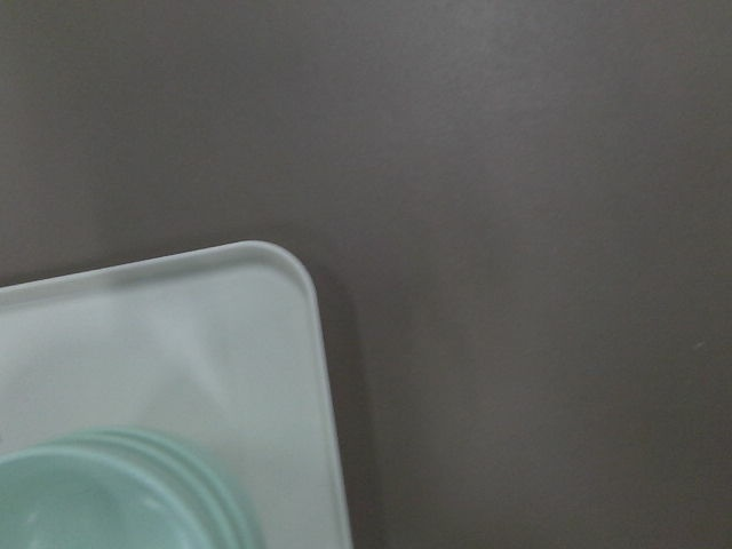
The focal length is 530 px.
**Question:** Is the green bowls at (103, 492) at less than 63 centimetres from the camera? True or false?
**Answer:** true

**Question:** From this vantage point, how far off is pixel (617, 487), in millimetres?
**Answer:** 253 millimetres

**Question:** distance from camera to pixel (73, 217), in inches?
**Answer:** 11.5 inches

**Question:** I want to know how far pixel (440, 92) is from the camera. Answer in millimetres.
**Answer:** 276 millimetres

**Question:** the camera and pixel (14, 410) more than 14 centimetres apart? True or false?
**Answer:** true

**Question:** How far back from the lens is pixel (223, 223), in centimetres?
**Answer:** 28.3 centimetres

